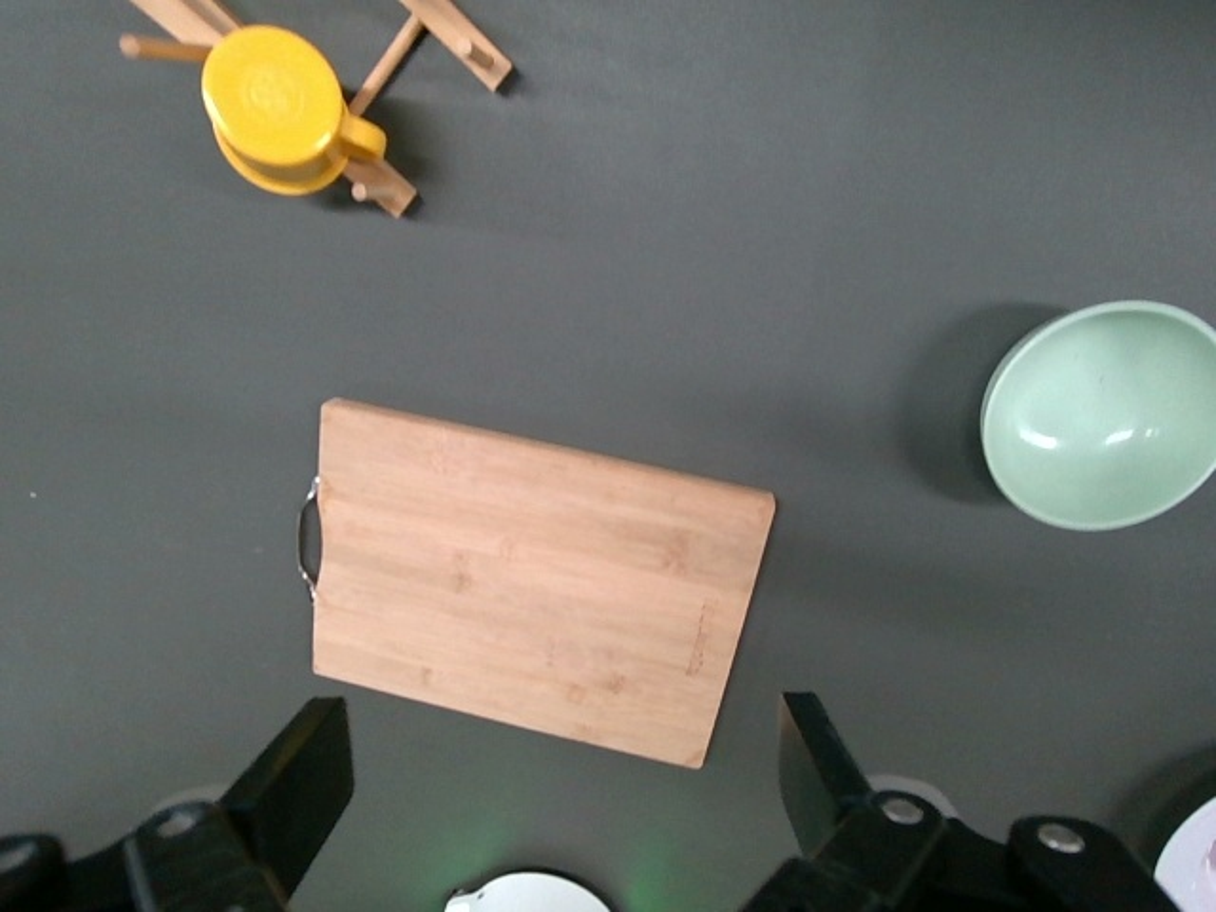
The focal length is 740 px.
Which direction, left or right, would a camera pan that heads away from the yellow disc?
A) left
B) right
B)
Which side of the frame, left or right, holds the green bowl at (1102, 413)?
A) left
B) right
B)
